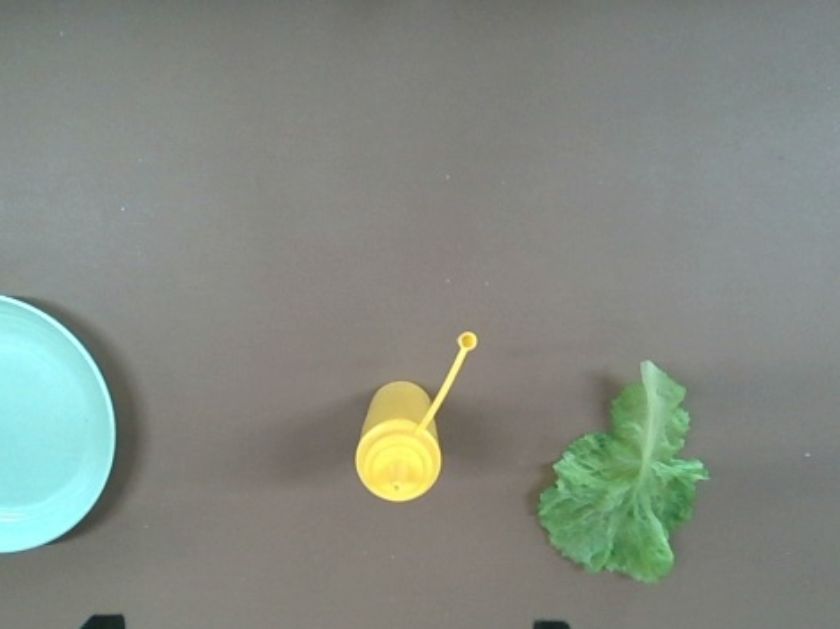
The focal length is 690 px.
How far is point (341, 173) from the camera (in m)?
0.496
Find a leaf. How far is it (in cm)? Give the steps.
Pixel: (626, 480)
Opposite edges: (588, 571), (673, 380)
Size in the image = √((673 - 588)² + (571 - 380)²) = 209 px
Actual size ≈ 16.0 cm
Distance = focal length · actual size / size in the image = 690 · 16.0 / 209 = 52.8 cm
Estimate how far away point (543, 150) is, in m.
0.489
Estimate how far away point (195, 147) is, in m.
0.496
